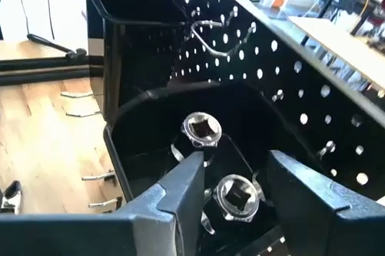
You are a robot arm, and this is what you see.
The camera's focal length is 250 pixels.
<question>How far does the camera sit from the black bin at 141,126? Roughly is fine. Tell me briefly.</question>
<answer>Around 0.15 meters.</answer>
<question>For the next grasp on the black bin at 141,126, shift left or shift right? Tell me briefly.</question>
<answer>Left, no doubt.</answer>
